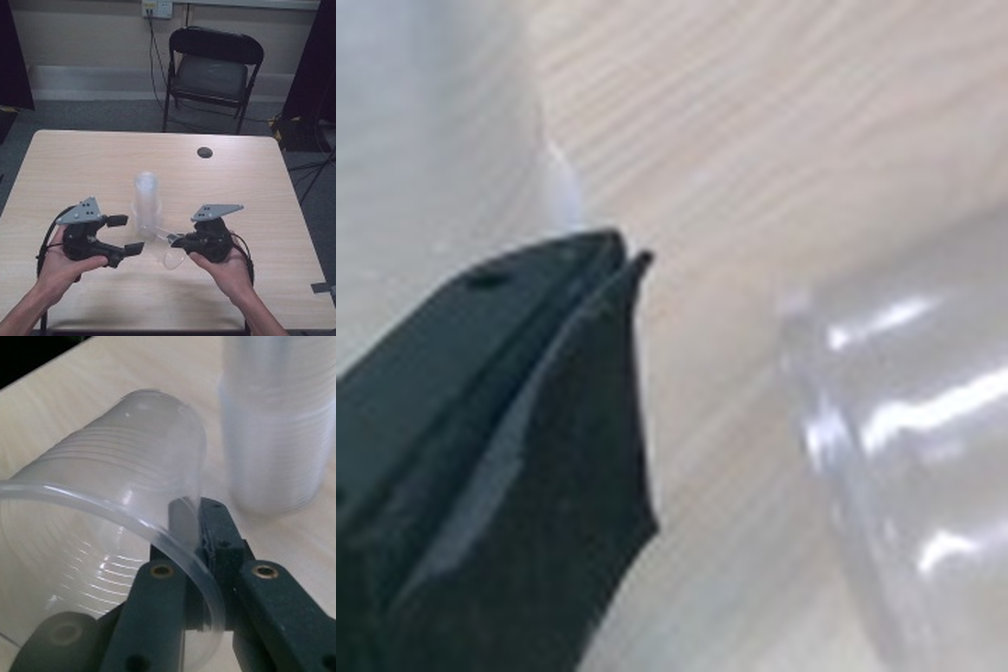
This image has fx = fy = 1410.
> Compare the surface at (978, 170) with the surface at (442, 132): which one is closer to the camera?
The surface at (442, 132).
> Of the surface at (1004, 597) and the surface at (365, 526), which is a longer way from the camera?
The surface at (1004, 597).
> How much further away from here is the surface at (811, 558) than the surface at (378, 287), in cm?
10.5cm.
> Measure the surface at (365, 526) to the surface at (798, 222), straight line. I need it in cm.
27.6cm.
